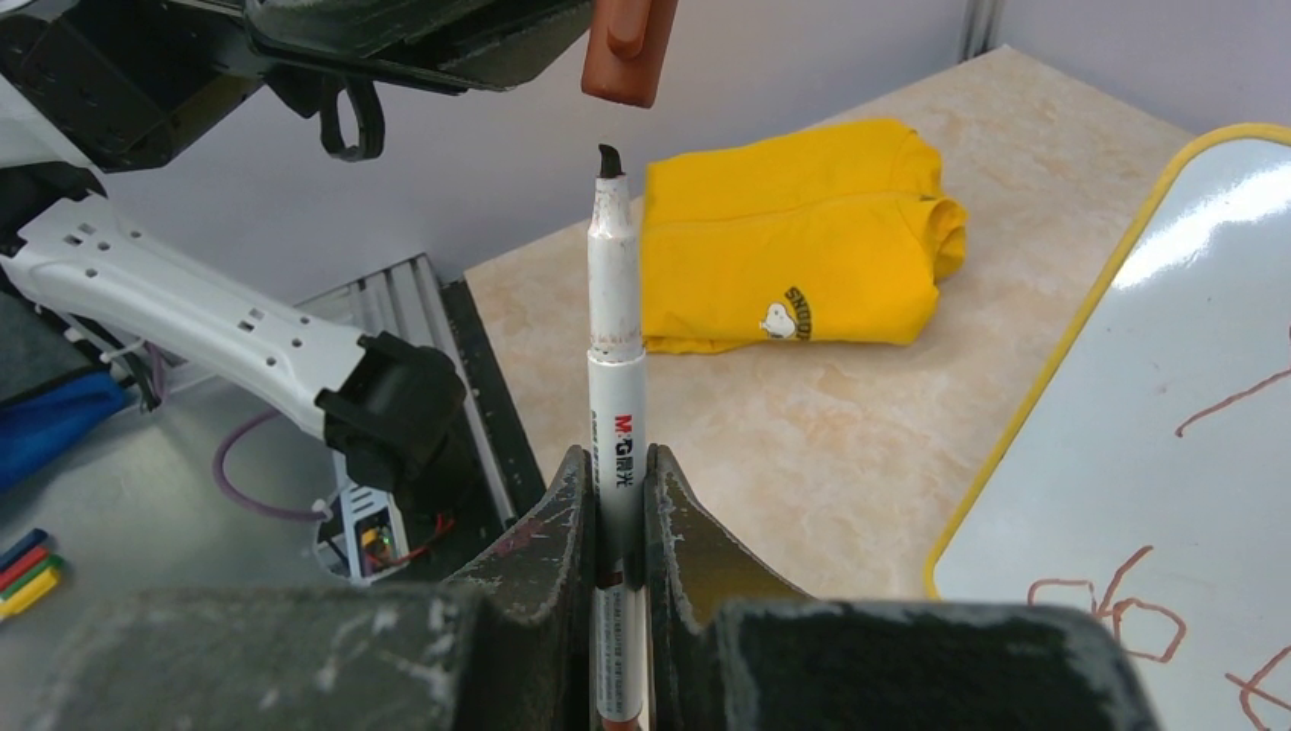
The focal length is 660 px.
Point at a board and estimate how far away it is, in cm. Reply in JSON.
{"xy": [1122, 518], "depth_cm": 31.4}
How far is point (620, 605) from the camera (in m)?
0.128
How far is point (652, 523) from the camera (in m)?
0.100
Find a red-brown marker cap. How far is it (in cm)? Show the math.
Location: (629, 34)
Edge pixels: (589, 42), (664, 54)
Apparent size = √((664 - 589)² + (54 - 42)²) = 76 px
True size ≈ 1.1 cm
Distance from the camera = focal length · true size / apparent size = 660 · 1.1 / 76 = 9.6 cm
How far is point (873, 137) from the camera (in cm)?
61.0
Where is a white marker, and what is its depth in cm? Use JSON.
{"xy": [615, 354], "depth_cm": 10.9}
